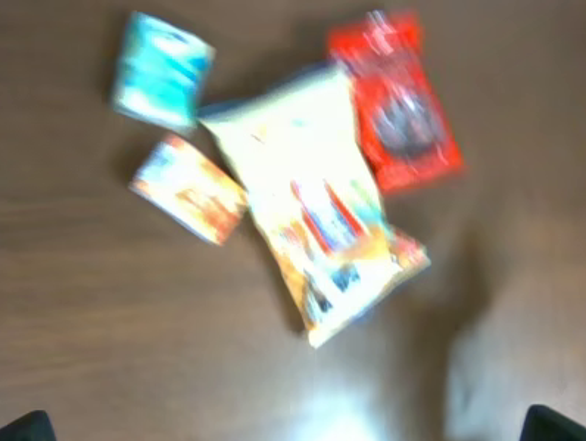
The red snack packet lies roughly 0.411 metres from the fingertips.
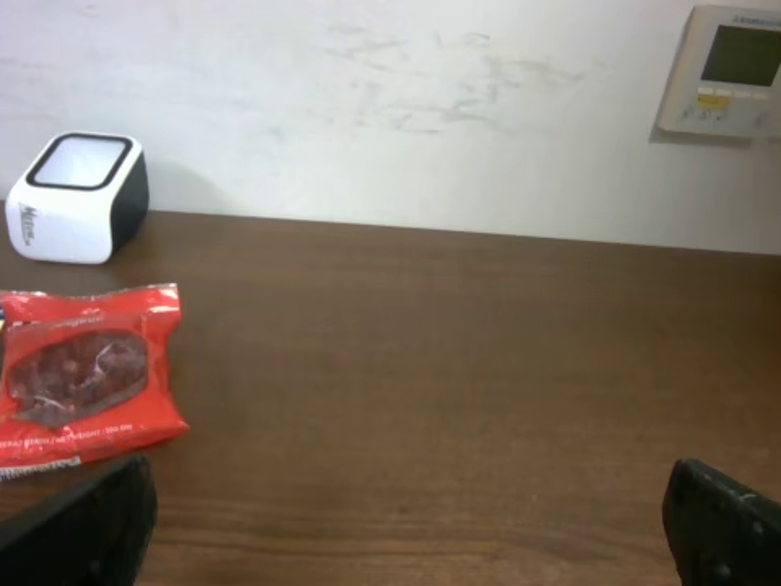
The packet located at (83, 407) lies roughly 0.269 metres from the fingertips.
